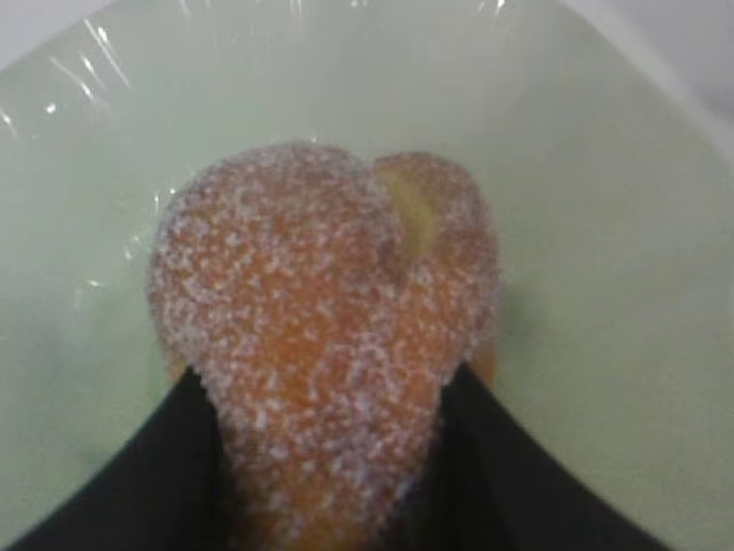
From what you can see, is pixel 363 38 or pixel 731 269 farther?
pixel 363 38

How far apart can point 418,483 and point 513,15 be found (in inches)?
6.26

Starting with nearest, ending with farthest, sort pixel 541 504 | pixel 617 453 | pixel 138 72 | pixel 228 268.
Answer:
pixel 541 504
pixel 228 268
pixel 617 453
pixel 138 72

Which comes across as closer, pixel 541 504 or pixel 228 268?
pixel 541 504

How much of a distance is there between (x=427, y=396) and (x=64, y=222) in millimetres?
163

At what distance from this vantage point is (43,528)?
0.250ft

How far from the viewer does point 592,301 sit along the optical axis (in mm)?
212

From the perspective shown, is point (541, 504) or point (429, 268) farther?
point (429, 268)

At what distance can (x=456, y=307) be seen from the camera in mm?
111

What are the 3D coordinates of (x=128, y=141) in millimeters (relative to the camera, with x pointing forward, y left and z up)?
(237, 74, 42)

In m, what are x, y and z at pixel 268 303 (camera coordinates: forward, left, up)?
(0.101, 0.013, -0.004)

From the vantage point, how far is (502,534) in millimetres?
78

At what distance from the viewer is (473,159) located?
0.783 ft

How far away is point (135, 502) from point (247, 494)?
2.1 centimetres

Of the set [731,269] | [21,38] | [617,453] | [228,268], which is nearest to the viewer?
[228,268]

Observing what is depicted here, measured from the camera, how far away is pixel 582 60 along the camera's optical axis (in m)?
0.21

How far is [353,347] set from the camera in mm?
99

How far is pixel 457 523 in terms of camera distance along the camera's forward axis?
9.5 centimetres

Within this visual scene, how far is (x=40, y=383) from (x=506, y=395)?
0.13m

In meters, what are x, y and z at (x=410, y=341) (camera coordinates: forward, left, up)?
(0.104, -0.006, -0.009)

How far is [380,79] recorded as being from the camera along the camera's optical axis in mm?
241

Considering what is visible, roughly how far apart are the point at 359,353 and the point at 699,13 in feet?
0.79

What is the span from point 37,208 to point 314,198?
147mm
